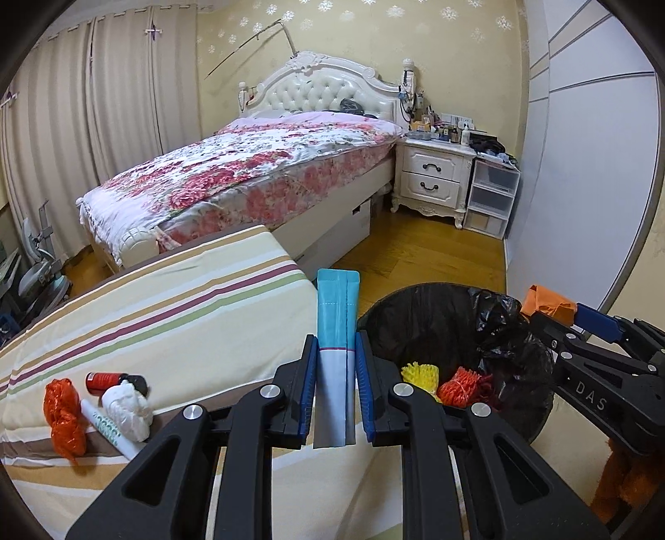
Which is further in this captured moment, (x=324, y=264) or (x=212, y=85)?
(x=212, y=85)

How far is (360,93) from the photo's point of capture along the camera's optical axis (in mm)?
1675

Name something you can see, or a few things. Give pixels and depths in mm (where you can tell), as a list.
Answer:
- striped cloth [166,299]: 248 mm
- white crumpled wad [126,409]
- orange net [62,411]
- white tube [109,427]
- teal-and-white sachet [336,315]: 122 mm

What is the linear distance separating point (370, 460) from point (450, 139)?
193.7 centimetres

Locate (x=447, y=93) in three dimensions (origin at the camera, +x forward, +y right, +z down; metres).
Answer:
(1.432, 0.858, -1.426)

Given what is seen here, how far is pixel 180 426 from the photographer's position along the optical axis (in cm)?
5.3

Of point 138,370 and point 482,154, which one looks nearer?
point 138,370

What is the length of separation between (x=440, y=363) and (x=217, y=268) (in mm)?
332

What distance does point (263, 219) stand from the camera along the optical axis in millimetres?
754

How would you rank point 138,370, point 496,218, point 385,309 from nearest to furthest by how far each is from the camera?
1. point 138,370
2. point 385,309
3. point 496,218

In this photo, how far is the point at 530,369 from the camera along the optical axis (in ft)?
0.851

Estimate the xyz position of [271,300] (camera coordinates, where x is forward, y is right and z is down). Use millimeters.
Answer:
(242, -63, 21)

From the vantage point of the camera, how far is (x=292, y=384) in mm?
82

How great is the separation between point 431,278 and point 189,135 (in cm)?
301.3

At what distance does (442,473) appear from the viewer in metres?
0.042

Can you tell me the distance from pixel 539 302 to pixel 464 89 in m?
2.066

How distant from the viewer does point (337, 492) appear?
0.369 ft

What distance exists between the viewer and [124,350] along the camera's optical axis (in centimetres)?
18.9
